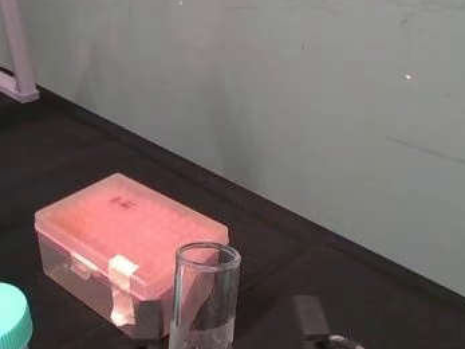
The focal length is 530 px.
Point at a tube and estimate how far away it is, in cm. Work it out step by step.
Location: (204, 314)
Opposite edges: (169, 337), (232, 343)
Span in the image = √((232 − 169)² + (343 − 337)²) = 63 px
Real span ≈ 1.7 cm
Depth = focal length × real span ÷ span in the image = 530 × 1.7 ÷ 63 = 14.3 cm
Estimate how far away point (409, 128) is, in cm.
67.9
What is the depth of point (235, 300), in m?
0.144
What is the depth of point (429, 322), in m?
0.365
